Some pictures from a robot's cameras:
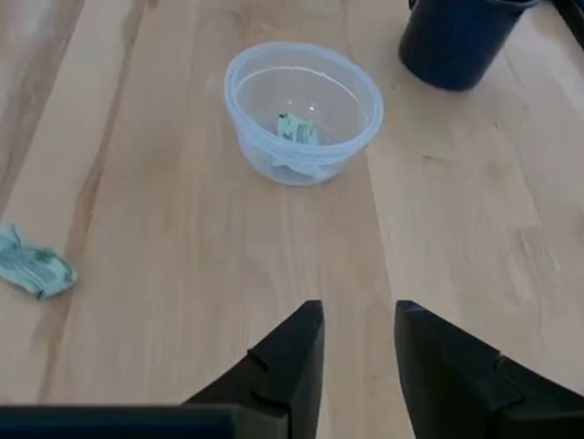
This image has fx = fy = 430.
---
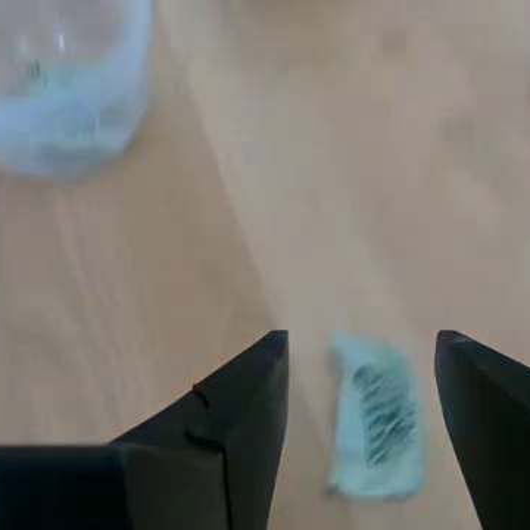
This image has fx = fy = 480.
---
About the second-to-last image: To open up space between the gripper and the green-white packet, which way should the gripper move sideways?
right
